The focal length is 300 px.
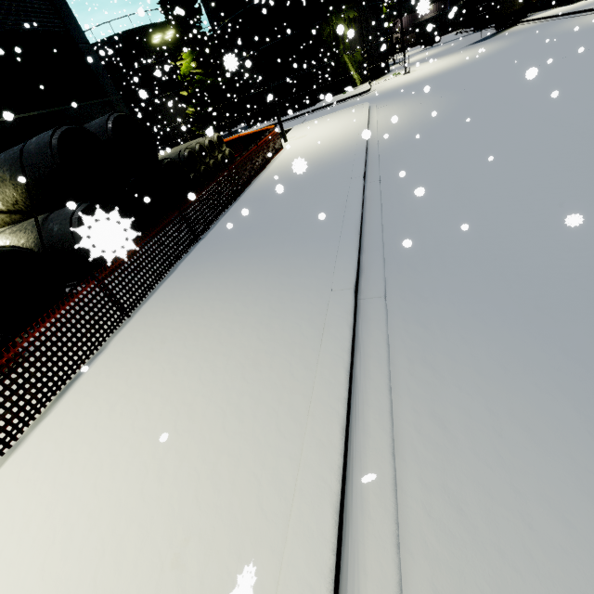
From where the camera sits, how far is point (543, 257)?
3963 millimetres

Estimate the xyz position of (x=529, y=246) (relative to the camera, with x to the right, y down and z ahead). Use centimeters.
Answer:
(330, -72, 422)

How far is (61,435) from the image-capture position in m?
3.79

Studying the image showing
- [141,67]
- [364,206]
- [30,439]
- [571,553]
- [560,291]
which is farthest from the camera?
[141,67]

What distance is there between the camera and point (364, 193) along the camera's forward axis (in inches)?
300

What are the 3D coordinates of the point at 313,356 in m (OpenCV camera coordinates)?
(0.19, 0.71, 3.51)

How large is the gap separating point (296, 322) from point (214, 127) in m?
37.9

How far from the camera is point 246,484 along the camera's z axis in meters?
2.59

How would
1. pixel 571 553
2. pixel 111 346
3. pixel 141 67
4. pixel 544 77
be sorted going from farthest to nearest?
pixel 141 67, pixel 544 77, pixel 111 346, pixel 571 553

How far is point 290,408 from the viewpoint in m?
3.04

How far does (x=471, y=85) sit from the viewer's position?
14289mm

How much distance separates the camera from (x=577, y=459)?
2.23m

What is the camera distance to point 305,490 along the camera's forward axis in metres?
2.36

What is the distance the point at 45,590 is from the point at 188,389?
6.33 feet

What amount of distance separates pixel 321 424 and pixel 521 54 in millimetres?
24060

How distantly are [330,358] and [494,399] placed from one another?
1.58 metres

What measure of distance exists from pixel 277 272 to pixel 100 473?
3.65 meters

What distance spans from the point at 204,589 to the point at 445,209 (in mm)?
6362

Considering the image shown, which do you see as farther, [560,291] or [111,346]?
[111,346]

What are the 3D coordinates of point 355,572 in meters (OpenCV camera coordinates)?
(0.41, 1.92, 2.08)

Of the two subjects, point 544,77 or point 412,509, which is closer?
point 412,509

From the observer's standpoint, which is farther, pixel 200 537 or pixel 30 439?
pixel 30 439

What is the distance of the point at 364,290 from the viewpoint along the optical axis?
449cm
